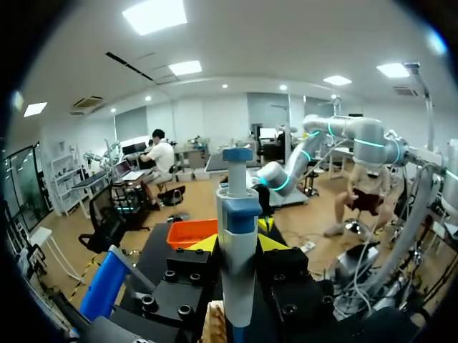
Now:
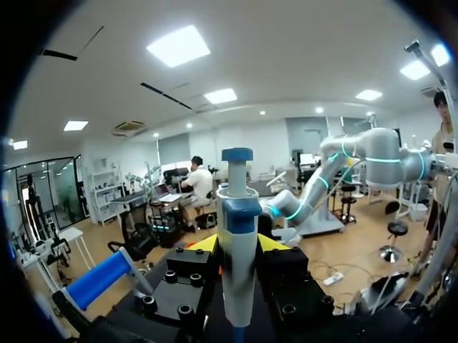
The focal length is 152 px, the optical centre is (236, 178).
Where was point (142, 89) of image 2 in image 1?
[107, 60]
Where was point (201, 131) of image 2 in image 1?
[159, 103]
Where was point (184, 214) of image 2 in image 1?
[147, 192]
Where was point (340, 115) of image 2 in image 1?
[303, 94]
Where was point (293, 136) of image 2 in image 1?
[253, 110]
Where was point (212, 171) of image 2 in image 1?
[171, 144]
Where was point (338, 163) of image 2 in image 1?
[318, 140]
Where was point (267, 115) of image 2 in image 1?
[229, 88]
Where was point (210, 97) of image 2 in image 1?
[174, 68]
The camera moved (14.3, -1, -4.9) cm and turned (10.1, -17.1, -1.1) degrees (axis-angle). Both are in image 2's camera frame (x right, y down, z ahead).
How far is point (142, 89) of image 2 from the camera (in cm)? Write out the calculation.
Same point in image 1: (107, 60)
Lens distortion: too large to triangulate
Depth by eye ≈ 183.5 cm
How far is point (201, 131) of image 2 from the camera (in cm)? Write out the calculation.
Same point in image 1: (159, 103)
Lens distortion: too large to triangulate
Depth by eye ≈ 548.7 cm
